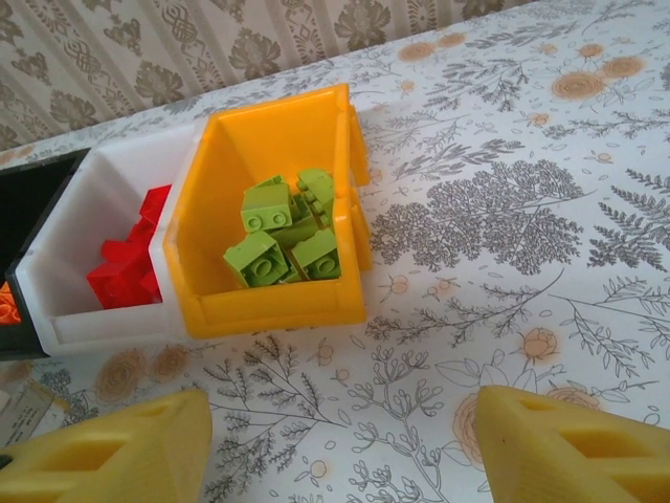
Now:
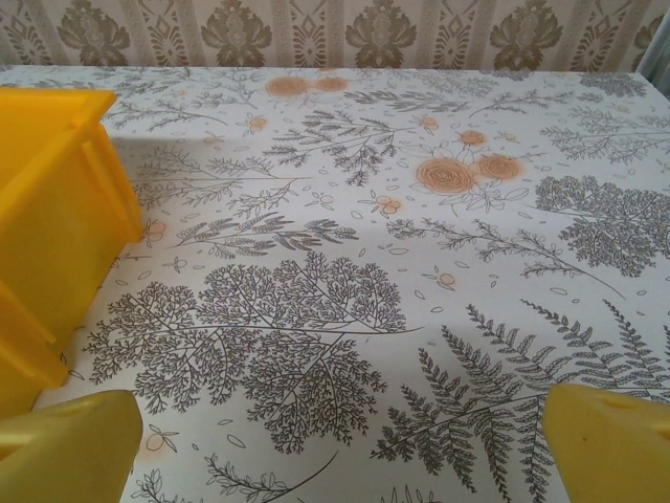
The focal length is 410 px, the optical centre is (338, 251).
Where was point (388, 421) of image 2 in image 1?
[592, 246]
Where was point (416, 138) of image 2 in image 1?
[541, 64]
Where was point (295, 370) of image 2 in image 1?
[516, 232]
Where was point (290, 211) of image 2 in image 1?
[465, 140]
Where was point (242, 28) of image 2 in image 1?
[366, 15]
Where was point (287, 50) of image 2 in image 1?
[403, 22]
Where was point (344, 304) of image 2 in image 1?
[533, 188]
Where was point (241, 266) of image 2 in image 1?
[447, 182]
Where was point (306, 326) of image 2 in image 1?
[511, 207]
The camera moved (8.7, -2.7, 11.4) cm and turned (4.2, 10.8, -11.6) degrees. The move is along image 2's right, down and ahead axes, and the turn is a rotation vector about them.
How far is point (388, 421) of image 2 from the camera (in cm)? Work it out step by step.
Same point in image 1: (592, 246)
Lens distortion: small
Without the rotation = (592, 246) rotated by (-4.2, -10.8, 11.6) degrees = (490, 315)
Disparity in y = 315 - 421 = -106 px
Pixels from centre = 315 - 251 = 64 px
Depth = (focal length * move down - pixels from centre * move ahead) / disparity = (410 * (-2.7) - 64 * 11.4) / (-106) = (-1107 - 729.6) / (-106) = -1836.6 / (-106) = 17.3 cm
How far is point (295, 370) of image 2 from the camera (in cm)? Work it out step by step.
Same point in image 1: (516, 232)
Lens distortion: small
Without the rotation = (516, 232) rotated by (-4.2, -10.8, 11.6) degrees = (428, 289)
Disparity in x = 428 - 295 = 133 px
Pixels from centre = 428 - 338 = 90 px
Depth = (focal length * move right - pixels from centre * move ahead) / disparity = (410 * 8.7 - 90 * 11.4) / 133 = (3567 - 1026) / 133 = 2541 / 133 = 19.1 cm
